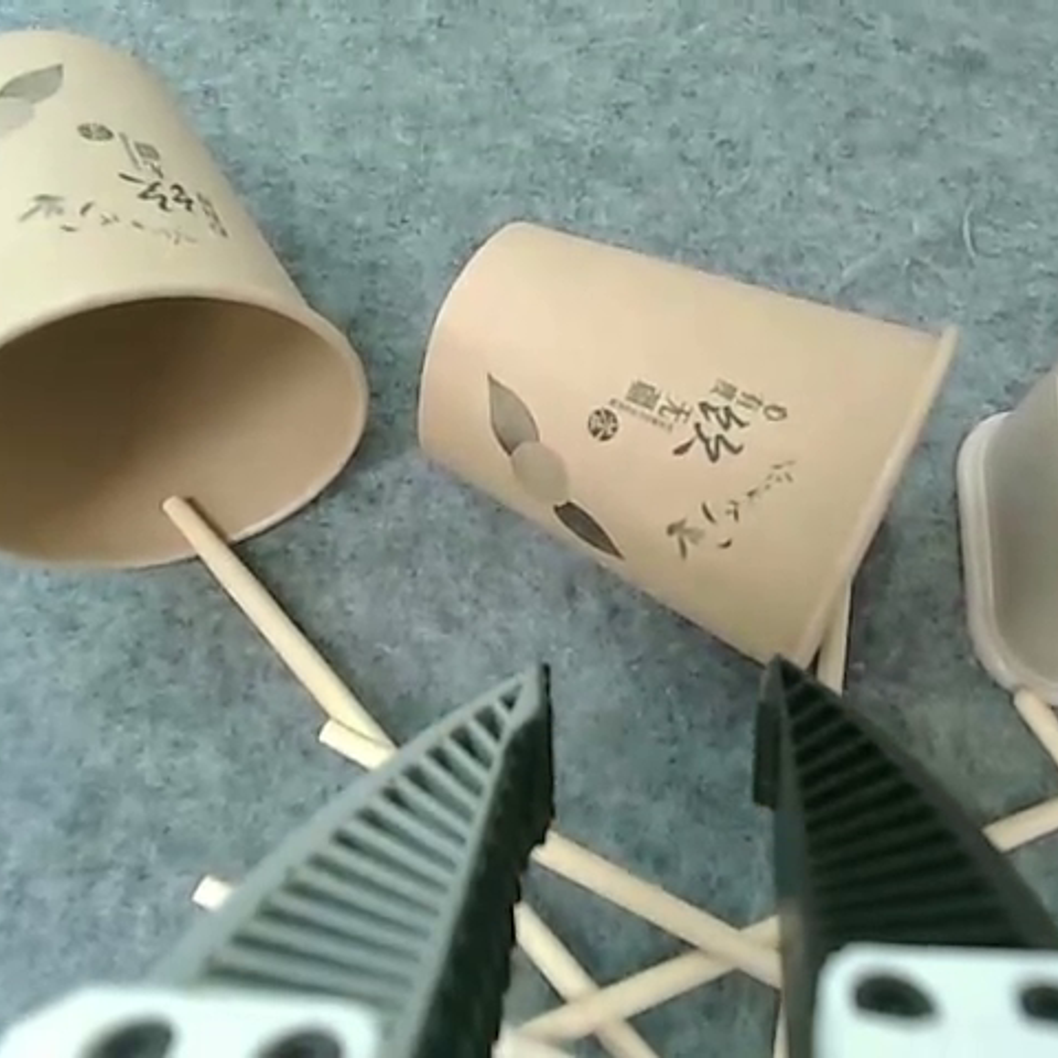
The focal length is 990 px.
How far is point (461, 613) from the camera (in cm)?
20.7
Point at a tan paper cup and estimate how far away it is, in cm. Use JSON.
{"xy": [146, 358], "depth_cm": 22.0}
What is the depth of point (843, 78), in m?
0.278
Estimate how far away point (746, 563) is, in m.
0.163
